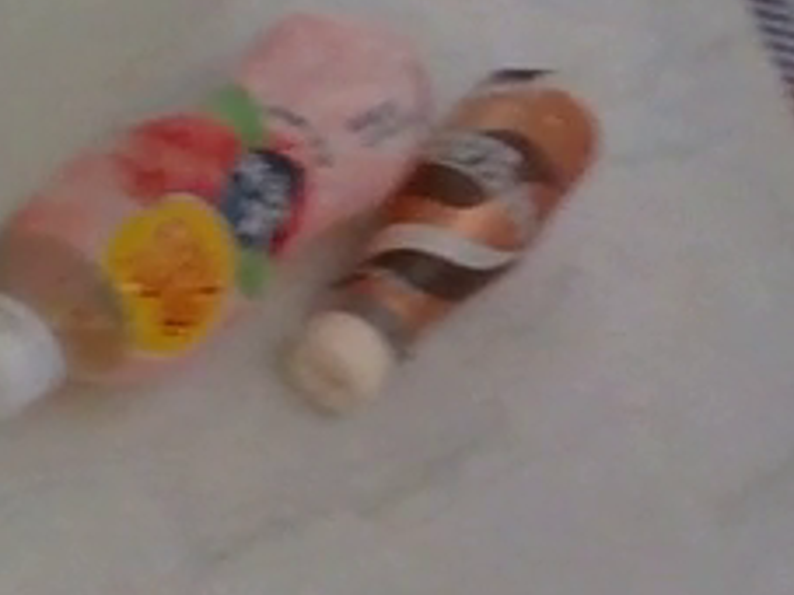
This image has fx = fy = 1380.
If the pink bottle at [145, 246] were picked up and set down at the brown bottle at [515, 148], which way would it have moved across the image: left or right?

right

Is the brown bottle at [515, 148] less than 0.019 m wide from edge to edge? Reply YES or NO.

NO

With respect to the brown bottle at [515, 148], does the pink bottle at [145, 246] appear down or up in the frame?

down

